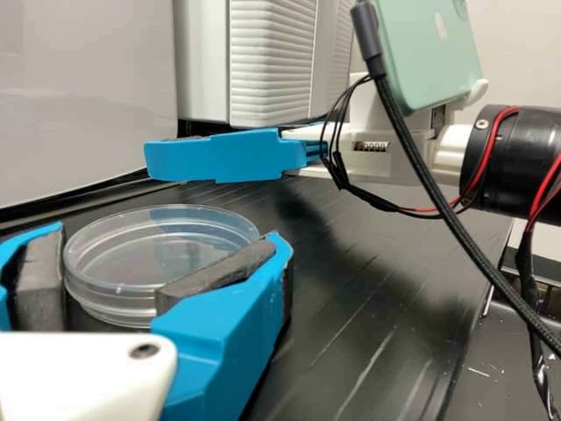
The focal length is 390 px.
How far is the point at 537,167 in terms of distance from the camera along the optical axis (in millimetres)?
184

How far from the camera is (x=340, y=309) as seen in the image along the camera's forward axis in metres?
0.190

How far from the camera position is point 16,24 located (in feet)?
0.798

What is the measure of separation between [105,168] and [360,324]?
0.247m

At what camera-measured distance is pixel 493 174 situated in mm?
196

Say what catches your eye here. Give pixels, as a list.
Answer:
- petri dish (145,254)

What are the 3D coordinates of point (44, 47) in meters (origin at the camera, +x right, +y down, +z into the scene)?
(-0.155, -0.106, 0.263)

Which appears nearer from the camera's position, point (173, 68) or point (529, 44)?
point (173, 68)

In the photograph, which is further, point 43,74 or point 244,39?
point 244,39

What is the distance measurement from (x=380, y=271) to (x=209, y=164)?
12.8cm

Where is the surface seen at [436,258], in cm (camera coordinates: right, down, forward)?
(9.9, 3.2, 24.6)

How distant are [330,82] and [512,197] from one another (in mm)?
398

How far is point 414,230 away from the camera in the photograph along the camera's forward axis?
0.287m

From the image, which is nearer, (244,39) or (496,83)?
(244,39)

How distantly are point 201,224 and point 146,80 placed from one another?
0.589 ft

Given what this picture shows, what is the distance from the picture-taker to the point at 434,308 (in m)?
0.195

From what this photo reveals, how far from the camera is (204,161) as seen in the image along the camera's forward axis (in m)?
0.262

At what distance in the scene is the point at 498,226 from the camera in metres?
0.302
